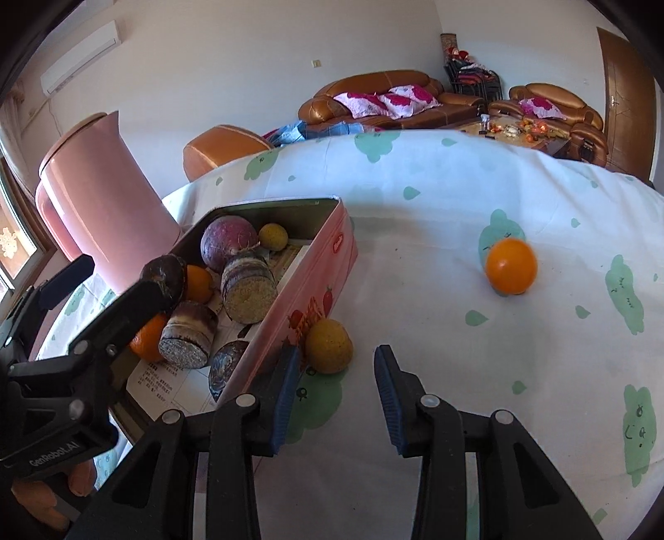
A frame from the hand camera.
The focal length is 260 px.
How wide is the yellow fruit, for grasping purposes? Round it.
3 centimeters
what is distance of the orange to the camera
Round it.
13 centimeters
